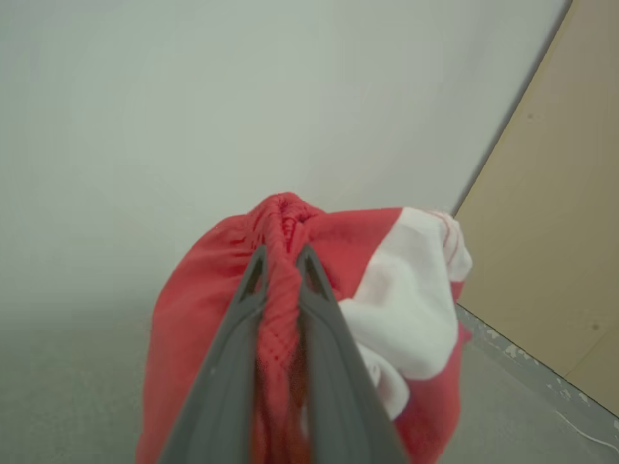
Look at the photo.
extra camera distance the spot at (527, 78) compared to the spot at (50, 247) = 48.2 centimeters.
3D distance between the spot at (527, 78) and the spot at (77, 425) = 109.9 centimeters.
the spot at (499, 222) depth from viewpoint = 91.1 centimeters.
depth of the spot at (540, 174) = 82.9 centimeters.
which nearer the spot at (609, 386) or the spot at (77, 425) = The spot at (77, 425).
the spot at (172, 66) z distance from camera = 37.5 centimeters.
